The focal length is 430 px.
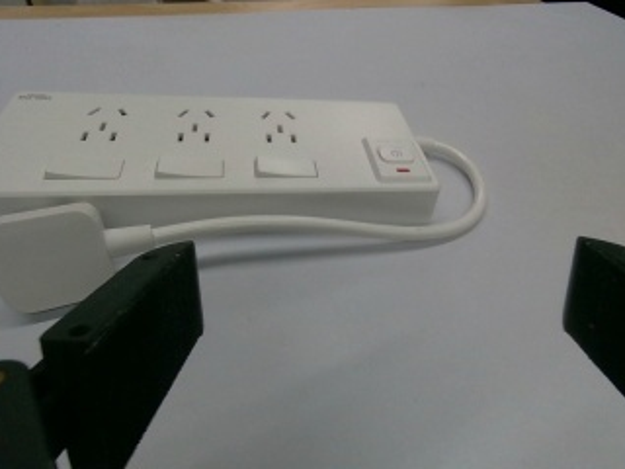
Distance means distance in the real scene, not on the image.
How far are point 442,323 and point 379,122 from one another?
0.12 m

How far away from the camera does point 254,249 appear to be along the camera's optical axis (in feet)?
0.66

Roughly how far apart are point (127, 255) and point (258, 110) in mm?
112

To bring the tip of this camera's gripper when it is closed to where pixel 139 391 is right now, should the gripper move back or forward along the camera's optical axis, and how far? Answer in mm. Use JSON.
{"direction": "back", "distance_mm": 36}

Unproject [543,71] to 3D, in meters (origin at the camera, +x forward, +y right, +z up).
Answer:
(0.394, 0.224, 0.158)

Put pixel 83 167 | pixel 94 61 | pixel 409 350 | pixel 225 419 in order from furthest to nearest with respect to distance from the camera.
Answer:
pixel 94 61 → pixel 83 167 → pixel 409 350 → pixel 225 419

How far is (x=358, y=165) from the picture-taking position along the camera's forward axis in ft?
0.70

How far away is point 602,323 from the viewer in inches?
3.15

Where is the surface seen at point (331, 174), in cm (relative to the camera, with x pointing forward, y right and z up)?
(20.6, 0.9, 2.9)

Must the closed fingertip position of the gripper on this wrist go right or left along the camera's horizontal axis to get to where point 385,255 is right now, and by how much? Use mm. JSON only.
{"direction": "right", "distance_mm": 19}

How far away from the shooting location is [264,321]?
0.572 ft

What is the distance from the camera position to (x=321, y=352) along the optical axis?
0.17m

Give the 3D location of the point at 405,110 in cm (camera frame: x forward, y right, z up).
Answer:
(31.2, 6.9, 9.2)

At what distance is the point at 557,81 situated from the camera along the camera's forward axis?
0.38 m

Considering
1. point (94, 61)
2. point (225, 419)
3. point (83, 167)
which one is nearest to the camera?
point (225, 419)

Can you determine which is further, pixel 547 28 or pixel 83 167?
pixel 547 28

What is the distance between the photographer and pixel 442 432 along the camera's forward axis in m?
0.15

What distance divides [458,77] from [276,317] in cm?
29.2

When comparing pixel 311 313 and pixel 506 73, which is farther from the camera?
pixel 506 73

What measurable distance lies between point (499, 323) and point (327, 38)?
317 mm

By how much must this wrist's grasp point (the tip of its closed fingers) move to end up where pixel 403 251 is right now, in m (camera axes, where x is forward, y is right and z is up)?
(0.097, 0.029, -0.001)

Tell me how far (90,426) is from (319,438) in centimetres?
9.5

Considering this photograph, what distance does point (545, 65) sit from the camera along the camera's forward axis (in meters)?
0.41

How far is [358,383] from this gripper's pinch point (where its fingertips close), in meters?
0.07

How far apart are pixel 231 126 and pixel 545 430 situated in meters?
0.20

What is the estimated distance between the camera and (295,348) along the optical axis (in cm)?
16.7
